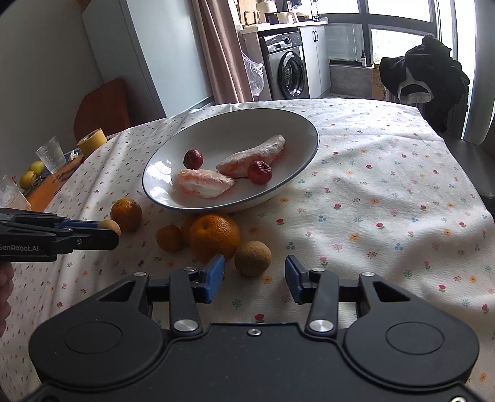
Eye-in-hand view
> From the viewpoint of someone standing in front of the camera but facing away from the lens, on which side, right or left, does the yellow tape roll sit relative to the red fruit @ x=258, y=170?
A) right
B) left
B
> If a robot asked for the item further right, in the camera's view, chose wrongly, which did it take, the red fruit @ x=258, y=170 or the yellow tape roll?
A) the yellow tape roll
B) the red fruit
A
